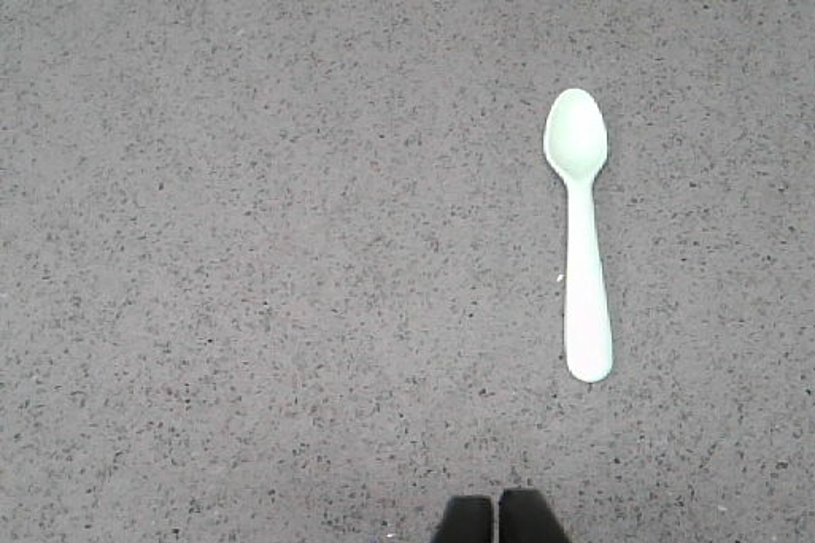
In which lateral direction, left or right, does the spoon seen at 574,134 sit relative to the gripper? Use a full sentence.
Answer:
In the photo, the spoon seen at 574,134 is found to the right of the gripper.
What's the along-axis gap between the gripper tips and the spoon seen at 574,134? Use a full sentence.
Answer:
Only counting the approach direction, the spoon seen at 574,134 is forward of the fingertip plane by 12.2 in.
